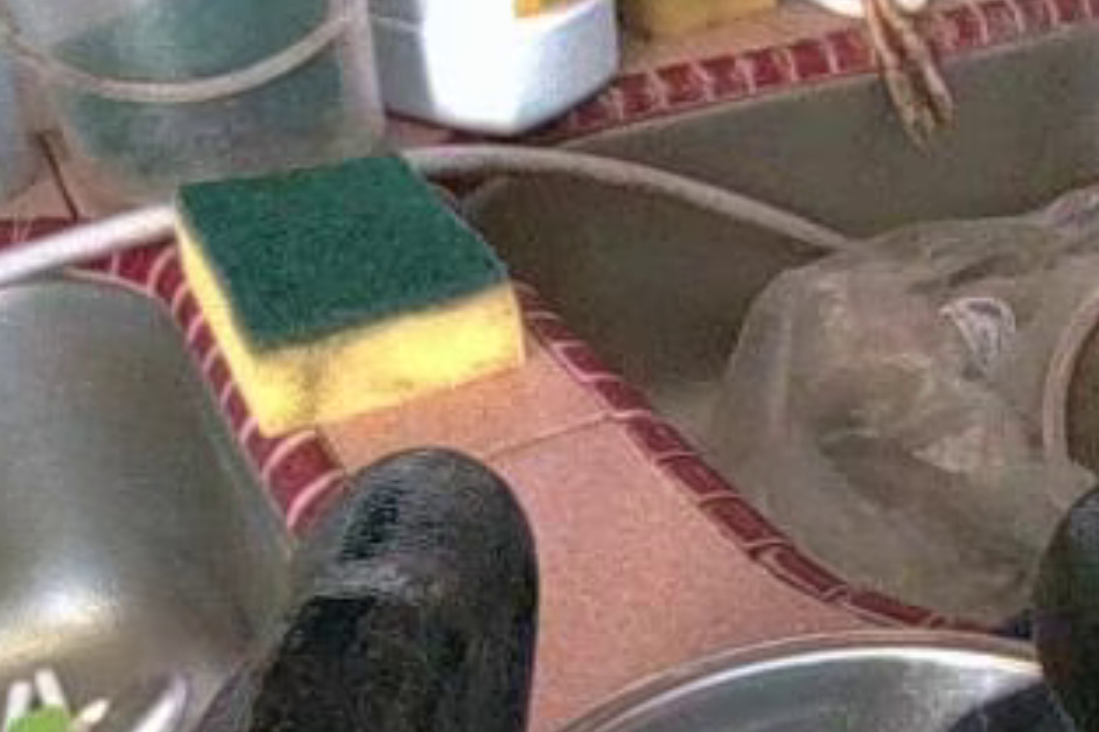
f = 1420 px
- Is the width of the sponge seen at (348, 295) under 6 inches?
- yes
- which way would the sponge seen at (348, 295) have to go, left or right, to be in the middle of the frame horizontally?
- right
